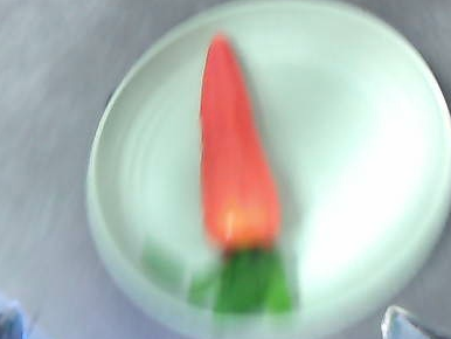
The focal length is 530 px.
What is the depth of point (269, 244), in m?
0.276
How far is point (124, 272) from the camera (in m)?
0.318
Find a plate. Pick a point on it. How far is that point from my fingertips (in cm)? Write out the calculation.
Where the fingertips would meet: at (207, 322), depth ≈ 13.4 cm
Plate: at (362, 152), depth ≈ 29.4 cm
Ahead = object depth - fingertip depth = 29.4 - 13.4 = 16.0 cm
Right of the fingertips ≈ 8.6 cm
Down from the fingertips ≈ -6.4 cm
Straight-line distance = √(ahead² + right² + down²) = √(16.0² + 8.6² + (-6.4)²) = 19.3 cm
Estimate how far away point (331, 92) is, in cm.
31.1
